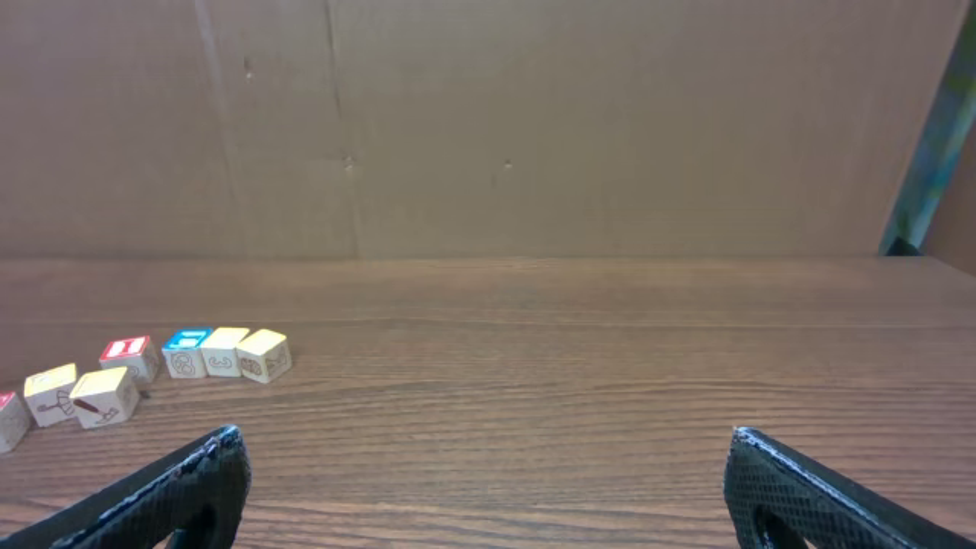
Is the wooden block @ <49, 386>'s pixel x-coordinate greater than half the image width?
no
Suppose the wooden block @ <49, 386> gets flicked horizontally so it leaves the picture as soon as possible. Does it go right or left?
left
